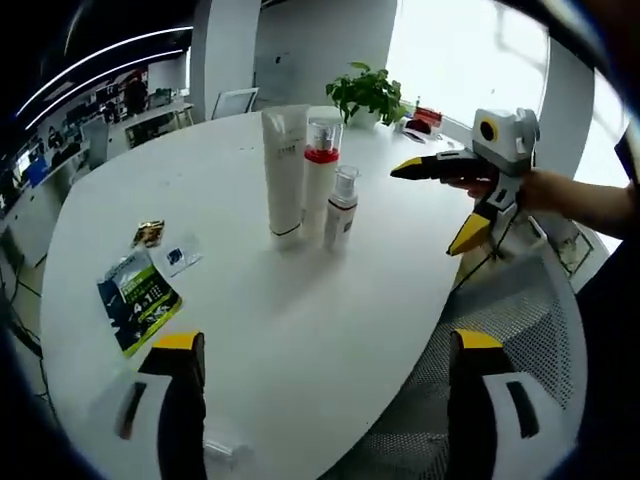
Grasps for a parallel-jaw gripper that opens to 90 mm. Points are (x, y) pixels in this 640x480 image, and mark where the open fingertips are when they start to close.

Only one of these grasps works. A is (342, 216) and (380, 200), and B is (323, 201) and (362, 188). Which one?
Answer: B

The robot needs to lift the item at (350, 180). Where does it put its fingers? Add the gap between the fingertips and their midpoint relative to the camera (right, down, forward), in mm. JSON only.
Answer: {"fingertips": [[323, 190], [366, 199]], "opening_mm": 52, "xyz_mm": [24, -52, 245]}

